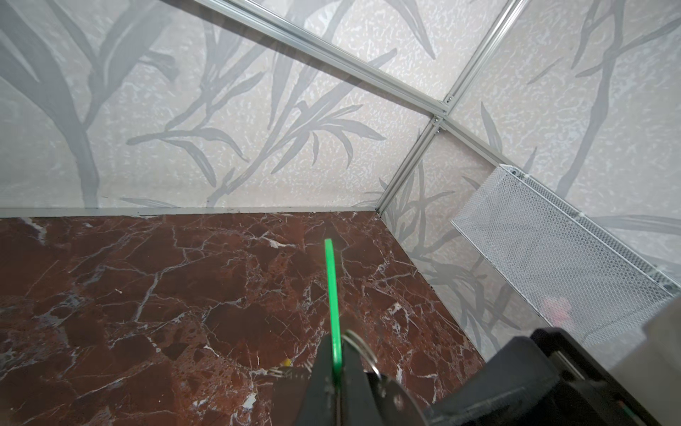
**Question:** What's farther from the viewpoint: the spot at pixel (139, 131) or the spot at pixel (589, 18)?
**Answer:** the spot at pixel (589, 18)

**Question:** Camera-to-spot at pixel (608, 220) range?
**Answer:** around 503 mm

**Question:** Which lies at the greater depth: the spot at pixel (529, 242) or the spot at pixel (619, 393)?
**Answer:** the spot at pixel (529, 242)

